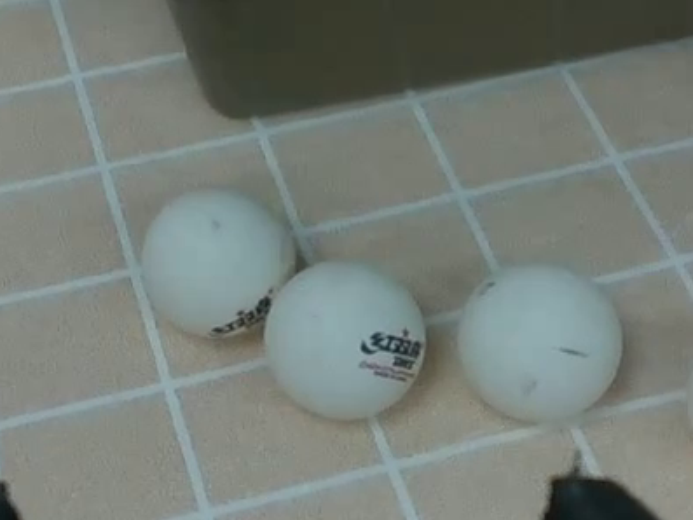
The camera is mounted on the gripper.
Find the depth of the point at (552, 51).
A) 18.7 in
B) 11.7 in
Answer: A
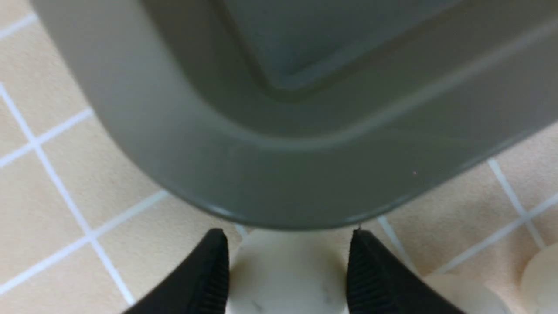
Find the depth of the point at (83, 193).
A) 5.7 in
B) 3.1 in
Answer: A
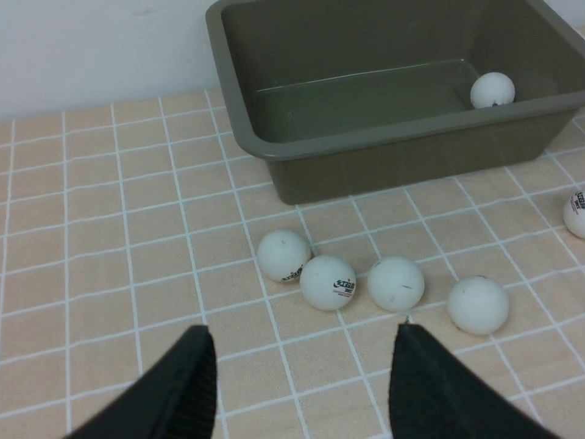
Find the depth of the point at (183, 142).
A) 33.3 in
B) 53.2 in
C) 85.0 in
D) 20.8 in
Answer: D
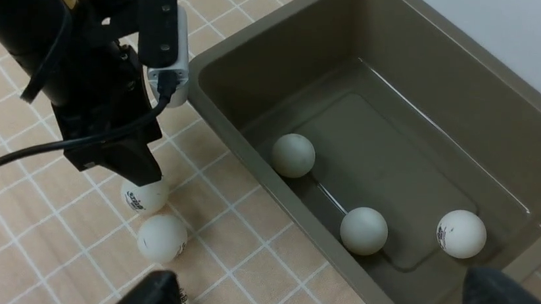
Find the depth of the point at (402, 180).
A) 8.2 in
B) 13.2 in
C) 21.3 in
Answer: C
